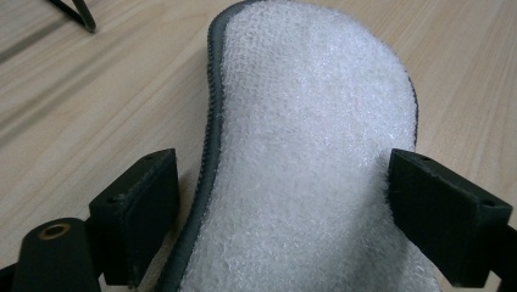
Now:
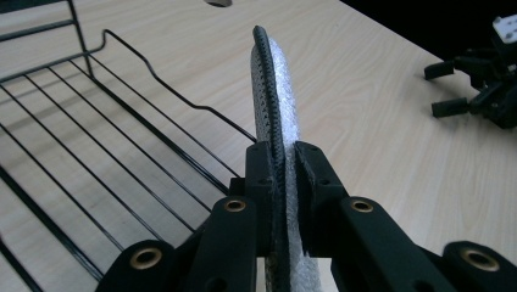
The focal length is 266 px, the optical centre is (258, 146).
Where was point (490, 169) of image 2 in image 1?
out of view
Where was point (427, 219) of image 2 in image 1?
[464, 59]
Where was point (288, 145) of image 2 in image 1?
moved
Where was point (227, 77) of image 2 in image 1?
out of view
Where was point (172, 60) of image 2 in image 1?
out of view
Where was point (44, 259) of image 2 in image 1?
out of view
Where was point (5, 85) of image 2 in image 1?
out of view
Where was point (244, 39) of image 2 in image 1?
out of view
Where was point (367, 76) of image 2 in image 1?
out of view
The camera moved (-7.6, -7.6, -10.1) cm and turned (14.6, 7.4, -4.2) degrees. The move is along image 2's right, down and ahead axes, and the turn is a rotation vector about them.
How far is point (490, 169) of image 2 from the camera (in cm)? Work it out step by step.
In image 1: out of view, so can't triangulate
Depth by eye ≈ 34.8 cm
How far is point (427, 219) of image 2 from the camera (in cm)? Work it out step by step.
In image 1: (464, 59)
Lens distortion: small
With the camera's turn undone = (464, 59) rotated by (-14.6, -7.4, 4.2) degrees = (410, 146)
Disparity in y = 146 - 219 = -73 px
Pixels from centre = 146 - 146 = 0 px
Depth = (focal length · move down - pixels from centre · move ahead) / disparity = (266 · (-7.6) - 0 · (-10.1)) / (-73) = (-2021.6 - 0) / (-73) = -2021.6 / (-73) = 27.7 cm
